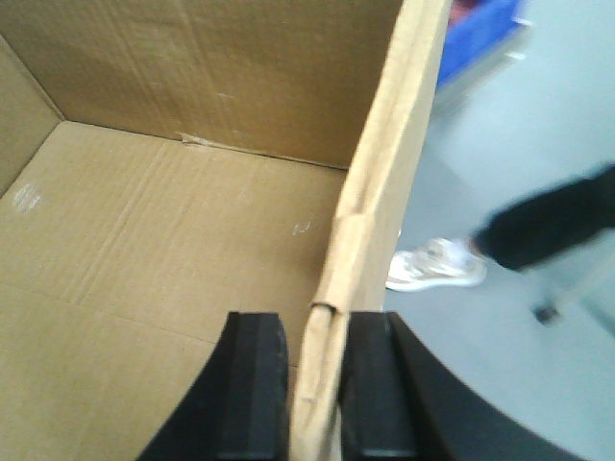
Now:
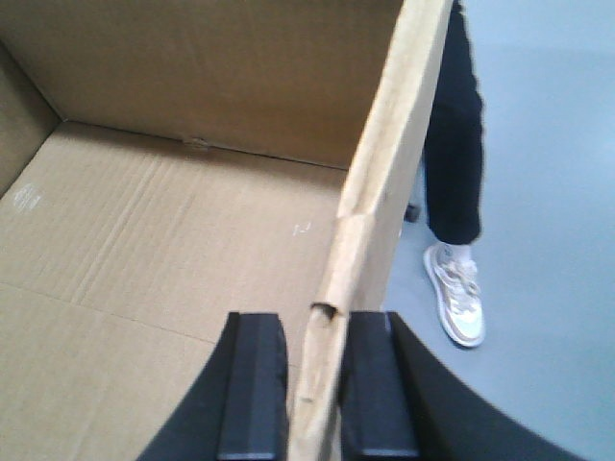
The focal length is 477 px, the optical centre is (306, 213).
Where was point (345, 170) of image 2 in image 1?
[344, 170]
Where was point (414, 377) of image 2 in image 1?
on the gripper
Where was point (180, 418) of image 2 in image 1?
on the gripper
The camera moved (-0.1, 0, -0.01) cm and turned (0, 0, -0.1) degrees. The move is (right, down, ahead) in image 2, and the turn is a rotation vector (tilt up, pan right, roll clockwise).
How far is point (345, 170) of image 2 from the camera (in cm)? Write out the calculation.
In image 1: (344, 170)
Lens distortion: small
Without the rotation = (344, 170) rotated by (0, 0, 0.1) degrees = (344, 170)
Parallax in x = 344 - 345 = -1 px, too small to triangulate
Estimated depth ≈ 37.5 cm
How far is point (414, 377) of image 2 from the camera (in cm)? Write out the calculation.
In image 1: it moves with the camera, so can't triangulate
Estimated depth ≈ 8.2 cm
